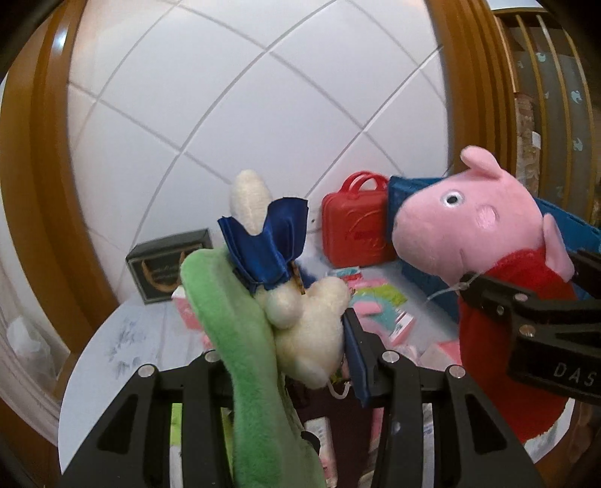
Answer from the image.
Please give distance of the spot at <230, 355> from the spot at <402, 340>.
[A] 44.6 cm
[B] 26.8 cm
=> A
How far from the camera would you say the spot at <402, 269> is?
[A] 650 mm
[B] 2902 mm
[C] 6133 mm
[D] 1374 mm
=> A
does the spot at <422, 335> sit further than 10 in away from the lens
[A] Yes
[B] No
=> A
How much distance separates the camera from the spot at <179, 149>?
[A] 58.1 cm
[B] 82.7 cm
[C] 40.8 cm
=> A
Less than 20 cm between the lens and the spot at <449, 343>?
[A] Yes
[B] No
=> B
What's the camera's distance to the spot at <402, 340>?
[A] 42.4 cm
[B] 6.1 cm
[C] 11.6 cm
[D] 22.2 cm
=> A
